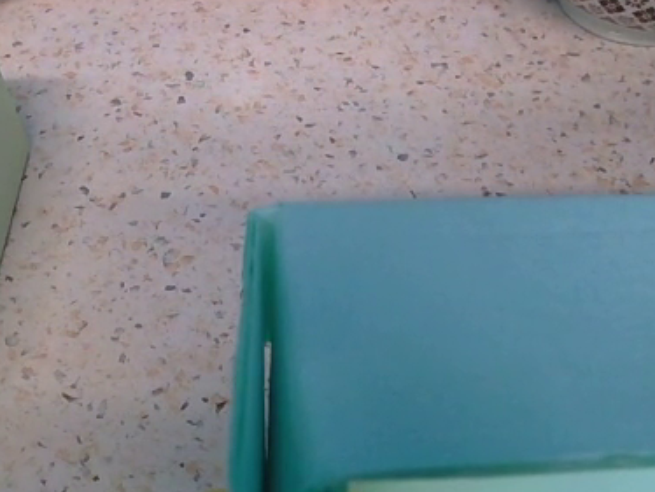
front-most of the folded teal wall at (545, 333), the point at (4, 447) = folded teal wall at (545, 333)
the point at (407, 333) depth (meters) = 0.06
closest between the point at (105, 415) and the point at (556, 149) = point at (105, 415)
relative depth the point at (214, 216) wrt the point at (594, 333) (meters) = 0.14
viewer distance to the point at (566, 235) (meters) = 0.07
